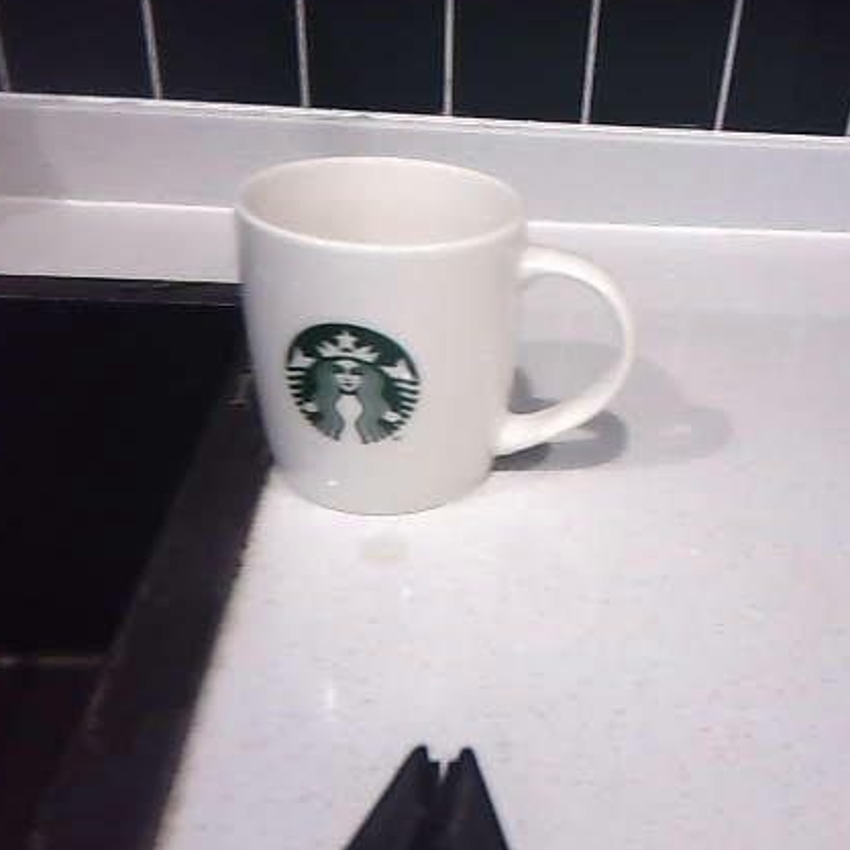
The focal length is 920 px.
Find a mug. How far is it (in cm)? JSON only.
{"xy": [384, 329], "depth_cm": 25.7}
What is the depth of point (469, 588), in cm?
26.7
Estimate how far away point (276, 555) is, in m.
0.273
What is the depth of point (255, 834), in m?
0.197
